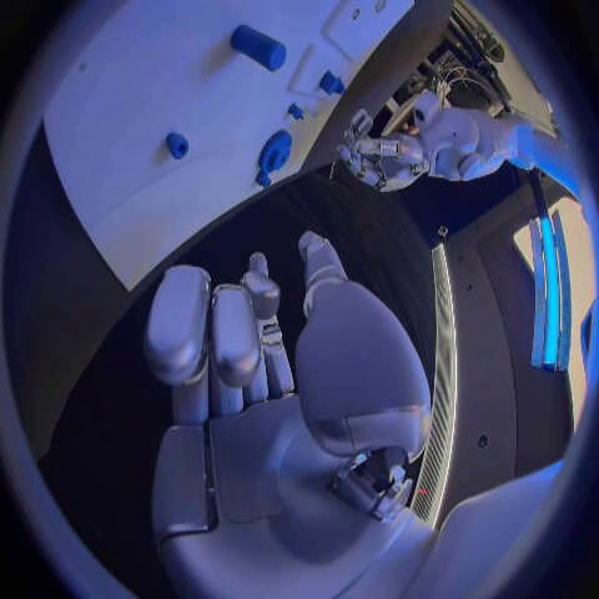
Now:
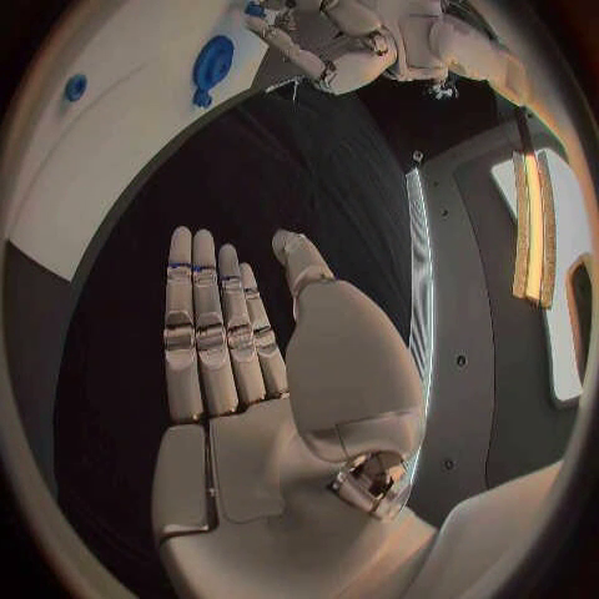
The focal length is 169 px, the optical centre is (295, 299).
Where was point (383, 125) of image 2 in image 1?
[410, 201]
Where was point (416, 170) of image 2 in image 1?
[441, 245]
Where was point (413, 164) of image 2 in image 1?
[438, 239]
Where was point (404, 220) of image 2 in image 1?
[430, 296]
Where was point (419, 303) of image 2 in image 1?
[441, 381]
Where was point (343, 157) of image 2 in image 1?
[372, 234]
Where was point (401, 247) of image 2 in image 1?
[424, 324]
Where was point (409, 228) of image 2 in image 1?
[434, 304]
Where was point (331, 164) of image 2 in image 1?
[361, 240]
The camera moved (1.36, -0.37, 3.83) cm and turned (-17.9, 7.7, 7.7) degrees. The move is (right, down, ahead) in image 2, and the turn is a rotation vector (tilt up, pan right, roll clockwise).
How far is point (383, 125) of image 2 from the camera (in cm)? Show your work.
Match in image 1: (410, 201)
Lens distortion: too large to triangulate
Depth ≈ 179.2 cm
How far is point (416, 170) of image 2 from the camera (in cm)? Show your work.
Match in image 1: (441, 245)
Lens distortion: too large to triangulate
Depth ≈ 211.9 cm
